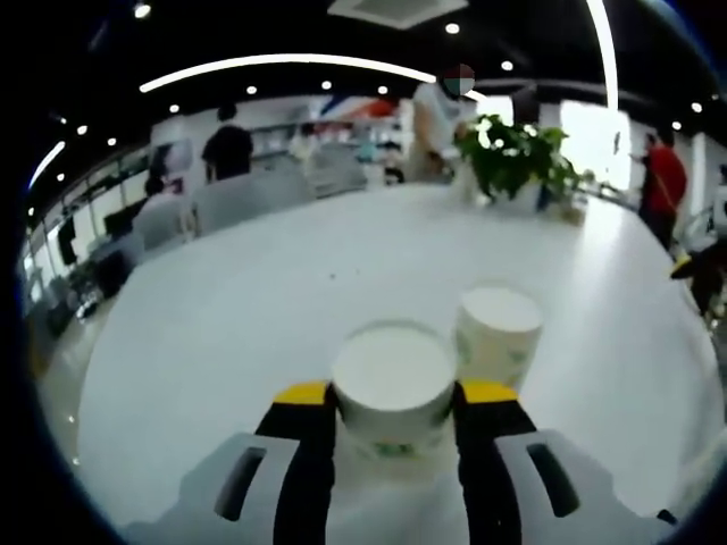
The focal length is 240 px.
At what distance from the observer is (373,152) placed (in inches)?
191.60

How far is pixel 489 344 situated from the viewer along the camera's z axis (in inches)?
4.90

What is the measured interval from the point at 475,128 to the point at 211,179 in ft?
7.386

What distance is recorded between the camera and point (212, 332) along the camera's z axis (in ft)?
0.801

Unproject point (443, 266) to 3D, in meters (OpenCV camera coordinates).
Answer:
(0.086, -0.021, 0.368)

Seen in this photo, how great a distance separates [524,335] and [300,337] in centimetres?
21.1

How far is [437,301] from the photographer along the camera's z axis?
28.8 centimetres

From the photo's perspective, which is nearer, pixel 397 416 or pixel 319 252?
pixel 397 416

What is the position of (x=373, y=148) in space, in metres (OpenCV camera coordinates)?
(-0.332, -2.959, 4.870)

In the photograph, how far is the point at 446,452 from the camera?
0.131 m

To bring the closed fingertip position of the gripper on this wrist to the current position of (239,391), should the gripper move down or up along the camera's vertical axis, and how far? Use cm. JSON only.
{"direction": "down", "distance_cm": 5.2}

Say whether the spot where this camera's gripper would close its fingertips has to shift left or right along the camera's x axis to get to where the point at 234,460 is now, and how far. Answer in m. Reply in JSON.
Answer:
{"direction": "left", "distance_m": 0.046}

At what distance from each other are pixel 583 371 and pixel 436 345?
0.623 feet

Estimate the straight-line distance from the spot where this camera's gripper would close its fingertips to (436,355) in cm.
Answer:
3.9

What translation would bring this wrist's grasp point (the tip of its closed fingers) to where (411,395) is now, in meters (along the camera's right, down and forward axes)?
(0.012, -0.006, -0.039)

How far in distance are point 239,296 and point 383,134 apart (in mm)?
5721

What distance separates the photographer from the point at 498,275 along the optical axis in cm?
33.5

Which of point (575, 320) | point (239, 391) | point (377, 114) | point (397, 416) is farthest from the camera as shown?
point (377, 114)

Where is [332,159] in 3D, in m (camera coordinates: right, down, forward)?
(-0.579, -1.252, 2.254)

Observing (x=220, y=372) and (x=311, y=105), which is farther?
(x=311, y=105)

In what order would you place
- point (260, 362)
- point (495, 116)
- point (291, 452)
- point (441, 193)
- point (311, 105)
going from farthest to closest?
point (311, 105)
point (441, 193)
point (495, 116)
point (260, 362)
point (291, 452)

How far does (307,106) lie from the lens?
151.20 inches

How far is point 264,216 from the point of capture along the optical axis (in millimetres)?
797

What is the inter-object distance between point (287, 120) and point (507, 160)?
4901mm

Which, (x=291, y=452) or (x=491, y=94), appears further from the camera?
(x=491, y=94)

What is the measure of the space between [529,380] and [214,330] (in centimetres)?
35.6

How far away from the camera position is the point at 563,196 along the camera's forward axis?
0.563m
